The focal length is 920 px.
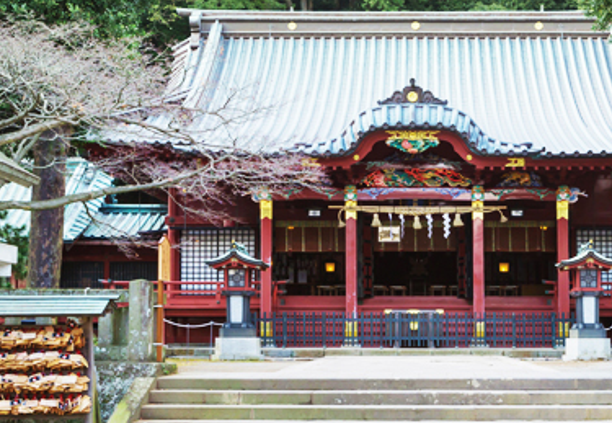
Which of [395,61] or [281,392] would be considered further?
[395,61]

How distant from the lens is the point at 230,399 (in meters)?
11.0

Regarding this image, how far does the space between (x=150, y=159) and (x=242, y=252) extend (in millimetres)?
3198

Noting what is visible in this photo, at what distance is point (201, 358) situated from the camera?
16947mm

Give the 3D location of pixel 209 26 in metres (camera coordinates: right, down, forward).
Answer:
(-2.44, -4.71, 23.68)

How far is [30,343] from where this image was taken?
35.2ft

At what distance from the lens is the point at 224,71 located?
22.2 meters

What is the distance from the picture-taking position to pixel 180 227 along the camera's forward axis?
2033cm

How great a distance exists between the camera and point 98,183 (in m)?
26.8

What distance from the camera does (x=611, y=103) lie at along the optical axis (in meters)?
20.0

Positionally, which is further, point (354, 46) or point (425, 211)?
point (354, 46)

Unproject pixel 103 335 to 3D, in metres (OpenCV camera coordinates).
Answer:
(-2.48, 1.53, 11.86)

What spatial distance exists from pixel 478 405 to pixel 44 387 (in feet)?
16.0

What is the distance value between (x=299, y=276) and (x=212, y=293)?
2.74 metres

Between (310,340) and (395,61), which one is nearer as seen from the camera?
(310,340)

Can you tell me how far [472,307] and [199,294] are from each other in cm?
558

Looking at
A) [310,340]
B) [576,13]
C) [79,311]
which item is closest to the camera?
[79,311]

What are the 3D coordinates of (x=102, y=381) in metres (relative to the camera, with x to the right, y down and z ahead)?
(-2.42, 2.03, 11.52)

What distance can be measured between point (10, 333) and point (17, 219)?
15.1m

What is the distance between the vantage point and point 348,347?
58.2 feet

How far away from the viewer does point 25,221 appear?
977 inches

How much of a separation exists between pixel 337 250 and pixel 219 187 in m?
3.06

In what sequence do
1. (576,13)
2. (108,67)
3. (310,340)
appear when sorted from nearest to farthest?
(108,67)
(310,340)
(576,13)
